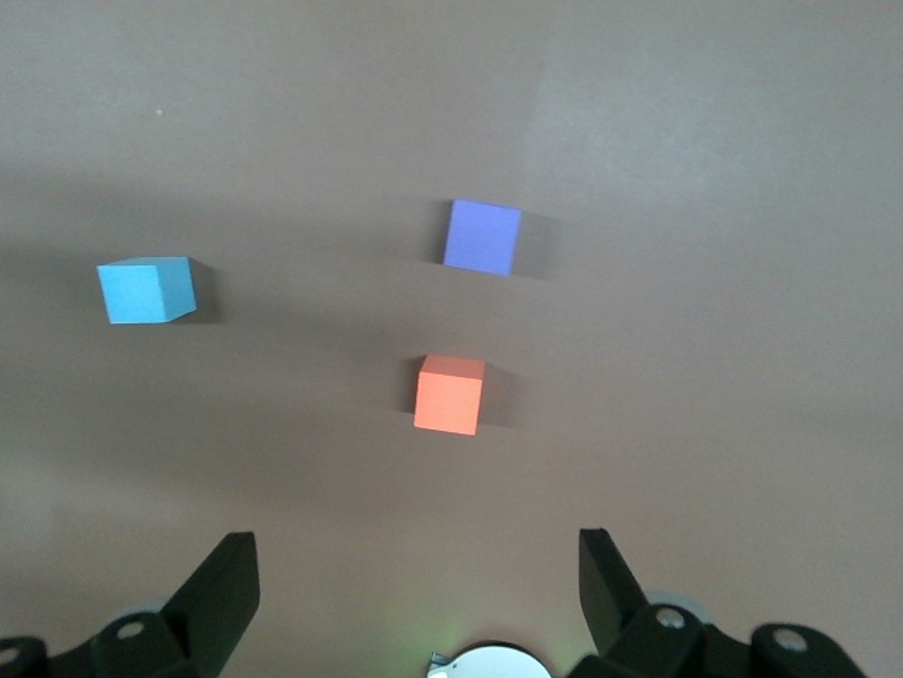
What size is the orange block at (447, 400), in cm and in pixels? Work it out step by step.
Physical span ≈ 7.8 cm
Opposite edges: (443, 431), (454, 357)
Span in the image = √((454 − 443)² + (431 − 357)²) = 75 px
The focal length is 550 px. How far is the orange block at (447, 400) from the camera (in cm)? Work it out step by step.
Distance from the camera = focal length × physical span / span in the image = 550 × 7.8 / 75 = 57.2 cm
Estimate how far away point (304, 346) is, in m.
0.607
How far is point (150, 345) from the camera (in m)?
0.623
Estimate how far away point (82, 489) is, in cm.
68.5
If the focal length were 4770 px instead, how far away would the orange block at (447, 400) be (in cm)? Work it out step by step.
Distance from the camera = focal length × physical span / span in the image = 4770 × 7.8 / 75 = 496.1 cm
